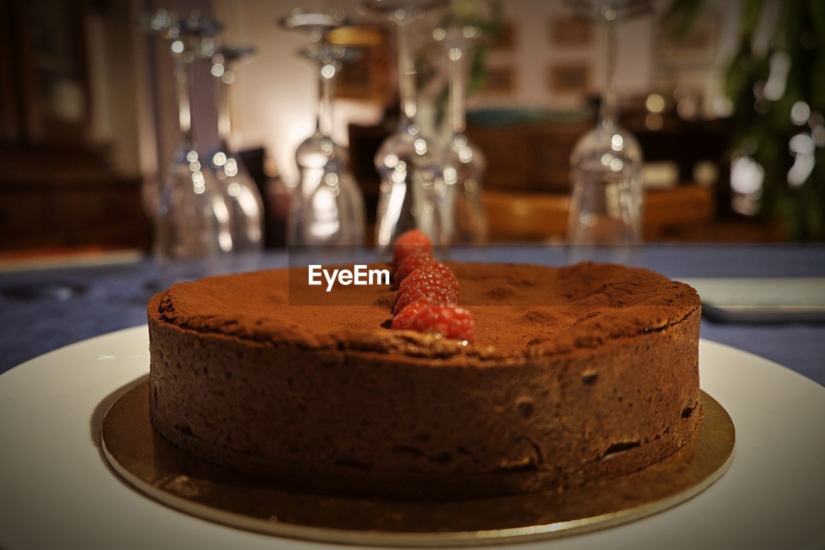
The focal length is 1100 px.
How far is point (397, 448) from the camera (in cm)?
42.2
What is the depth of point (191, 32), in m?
0.73
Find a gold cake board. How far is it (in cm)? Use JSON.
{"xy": [403, 514], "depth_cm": 38.9}
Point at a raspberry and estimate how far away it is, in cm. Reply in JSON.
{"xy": [444, 321], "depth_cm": 44.1}
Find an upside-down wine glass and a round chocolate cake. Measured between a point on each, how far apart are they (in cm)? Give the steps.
Upside-down wine glass: at (187, 174), depth ≈ 77.4 cm
Round chocolate cake: at (429, 391), depth ≈ 41.9 cm
Gap in the image plane ≈ 20.1 cm
Depth gap = 77.4 - 41.9 = 35.5 cm
Total distance = √(gap in the image plane² + depth gap²) = √(20.1² + 35.5²) = 40.8 cm
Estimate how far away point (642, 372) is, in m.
0.45
